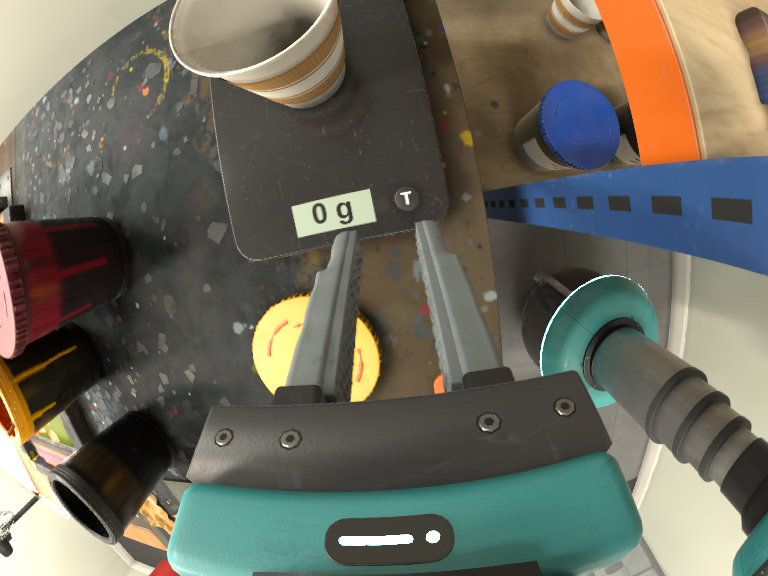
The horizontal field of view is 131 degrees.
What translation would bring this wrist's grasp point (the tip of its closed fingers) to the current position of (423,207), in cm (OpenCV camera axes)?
(2.6, -3.4, 6.8)

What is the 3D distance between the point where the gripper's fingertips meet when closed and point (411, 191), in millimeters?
80

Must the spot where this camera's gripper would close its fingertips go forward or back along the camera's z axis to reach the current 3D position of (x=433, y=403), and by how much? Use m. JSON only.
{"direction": "back", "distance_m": 0.106}

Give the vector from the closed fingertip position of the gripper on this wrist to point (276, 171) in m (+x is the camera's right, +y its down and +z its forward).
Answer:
(-0.083, -0.064, 0.068)

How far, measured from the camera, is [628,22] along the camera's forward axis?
8.6 centimetres

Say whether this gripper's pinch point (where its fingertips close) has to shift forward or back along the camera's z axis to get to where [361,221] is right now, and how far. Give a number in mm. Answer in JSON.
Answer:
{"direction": "forward", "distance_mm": 73}

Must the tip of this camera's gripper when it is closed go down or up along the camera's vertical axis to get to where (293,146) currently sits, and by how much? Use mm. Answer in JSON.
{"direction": "up", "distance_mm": 82}

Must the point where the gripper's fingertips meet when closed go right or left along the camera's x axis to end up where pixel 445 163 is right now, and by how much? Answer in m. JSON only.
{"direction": "right", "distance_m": 0.045}

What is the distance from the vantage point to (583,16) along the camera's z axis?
315 millimetres

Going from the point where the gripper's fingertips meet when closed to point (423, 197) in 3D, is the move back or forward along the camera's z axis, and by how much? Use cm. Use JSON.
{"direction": "forward", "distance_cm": 6.7}

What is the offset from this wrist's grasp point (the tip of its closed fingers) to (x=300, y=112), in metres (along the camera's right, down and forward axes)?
(-0.065, -0.108, 0.056)

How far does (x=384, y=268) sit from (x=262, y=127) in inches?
5.83

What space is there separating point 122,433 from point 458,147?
0.445 meters

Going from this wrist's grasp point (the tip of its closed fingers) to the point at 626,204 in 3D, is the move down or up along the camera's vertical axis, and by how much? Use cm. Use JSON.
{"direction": "up", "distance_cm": 1.9}

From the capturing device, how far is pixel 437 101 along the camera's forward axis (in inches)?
9.13

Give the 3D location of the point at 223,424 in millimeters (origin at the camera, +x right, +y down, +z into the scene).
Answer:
(-34, 29, 62)

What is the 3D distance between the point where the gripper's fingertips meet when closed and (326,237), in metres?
0.090

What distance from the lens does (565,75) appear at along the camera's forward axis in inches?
16.91

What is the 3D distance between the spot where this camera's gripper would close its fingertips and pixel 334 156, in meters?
0.103

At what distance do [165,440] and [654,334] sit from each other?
1009 millimetres
